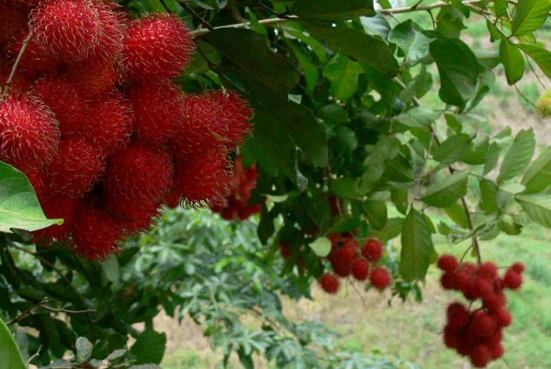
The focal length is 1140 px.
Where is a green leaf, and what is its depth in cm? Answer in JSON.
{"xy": [253, 57], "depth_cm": 109.2}
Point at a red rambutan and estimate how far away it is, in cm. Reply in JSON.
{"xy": [157, 47], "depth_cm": 95.3}
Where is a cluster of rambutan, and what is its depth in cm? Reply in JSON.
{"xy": [239, 194], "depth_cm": 202.6}
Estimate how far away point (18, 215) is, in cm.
85.1
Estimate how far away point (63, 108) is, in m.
0.926
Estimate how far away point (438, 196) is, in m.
1.593
